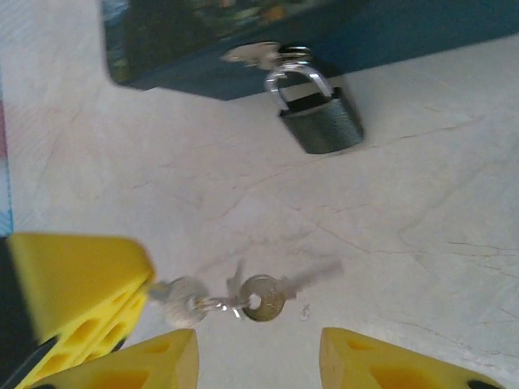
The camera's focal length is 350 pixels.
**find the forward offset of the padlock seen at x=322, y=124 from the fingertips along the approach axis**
9.0 cm.

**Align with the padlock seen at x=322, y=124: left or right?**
Right.

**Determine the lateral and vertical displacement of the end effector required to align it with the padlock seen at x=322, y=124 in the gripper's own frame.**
2.9 cm right and 4.0 cm up.

